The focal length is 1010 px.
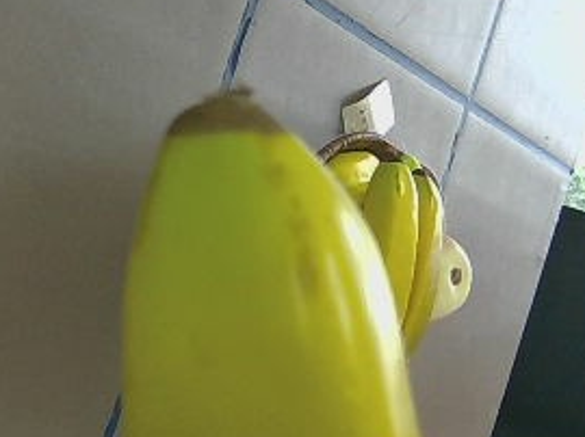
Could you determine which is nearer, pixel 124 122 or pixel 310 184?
pixel 310 184

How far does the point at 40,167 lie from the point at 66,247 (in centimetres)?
5.8

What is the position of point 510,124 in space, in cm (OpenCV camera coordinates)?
(23.8, -10.4, 111.4)

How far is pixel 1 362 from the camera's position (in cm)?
56.5

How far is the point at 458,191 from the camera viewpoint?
1041 mm

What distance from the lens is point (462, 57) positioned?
37.90 inches

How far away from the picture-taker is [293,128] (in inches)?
29.50

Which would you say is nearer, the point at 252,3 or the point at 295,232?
the point at 295,232

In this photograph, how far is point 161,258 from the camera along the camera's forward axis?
144mm

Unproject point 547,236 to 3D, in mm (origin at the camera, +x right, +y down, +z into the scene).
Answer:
(327, 22, 1329)

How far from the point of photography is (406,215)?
70.1cm

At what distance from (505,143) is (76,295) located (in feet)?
2.128

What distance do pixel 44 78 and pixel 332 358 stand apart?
1.378 feet

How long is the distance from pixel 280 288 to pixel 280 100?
591 mm

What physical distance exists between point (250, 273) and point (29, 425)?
0.496m

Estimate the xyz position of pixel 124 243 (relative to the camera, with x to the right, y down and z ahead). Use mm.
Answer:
(-104, 15, 623)

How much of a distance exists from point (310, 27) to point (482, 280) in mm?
530

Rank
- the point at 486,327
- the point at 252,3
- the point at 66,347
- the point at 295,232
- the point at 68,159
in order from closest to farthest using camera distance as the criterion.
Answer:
the point at 295,232
the point at 68,159
the point at 66,347
the point at 252,3
the point at 486,327

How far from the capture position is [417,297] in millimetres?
750

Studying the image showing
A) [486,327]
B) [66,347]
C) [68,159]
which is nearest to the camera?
[68,159]

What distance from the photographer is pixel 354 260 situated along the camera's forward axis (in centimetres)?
15.1

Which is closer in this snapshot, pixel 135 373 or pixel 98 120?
pixel 135 373

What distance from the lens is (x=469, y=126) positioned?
102.4 cm
